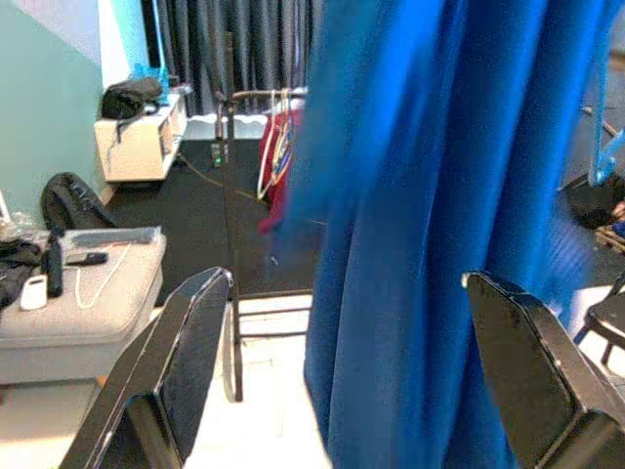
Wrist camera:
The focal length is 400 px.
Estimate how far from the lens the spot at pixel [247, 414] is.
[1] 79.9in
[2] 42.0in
2
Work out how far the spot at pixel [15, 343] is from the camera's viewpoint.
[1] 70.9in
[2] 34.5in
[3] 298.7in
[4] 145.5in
2
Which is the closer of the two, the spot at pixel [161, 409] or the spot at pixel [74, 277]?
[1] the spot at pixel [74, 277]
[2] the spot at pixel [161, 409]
2
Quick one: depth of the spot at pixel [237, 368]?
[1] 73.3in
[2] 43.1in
2
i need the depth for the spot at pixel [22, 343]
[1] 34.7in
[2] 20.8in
1
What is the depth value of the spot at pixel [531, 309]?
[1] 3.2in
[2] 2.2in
1
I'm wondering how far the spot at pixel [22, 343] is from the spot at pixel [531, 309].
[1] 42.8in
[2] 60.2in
1
